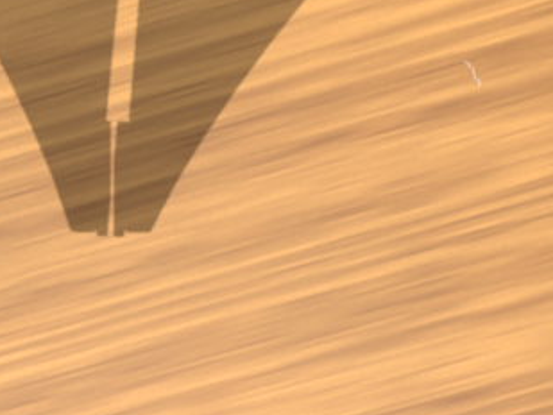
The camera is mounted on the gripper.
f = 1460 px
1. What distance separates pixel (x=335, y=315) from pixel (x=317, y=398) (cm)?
Around 1.4 centimeters.
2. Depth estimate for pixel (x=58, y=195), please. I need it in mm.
Around 230 millimeters.
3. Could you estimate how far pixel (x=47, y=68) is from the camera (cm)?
Around 22.8 centimeters.
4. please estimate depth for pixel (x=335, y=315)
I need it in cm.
Around 23.5 centimeters.
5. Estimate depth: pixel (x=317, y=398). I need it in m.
Around 0.236 meters.
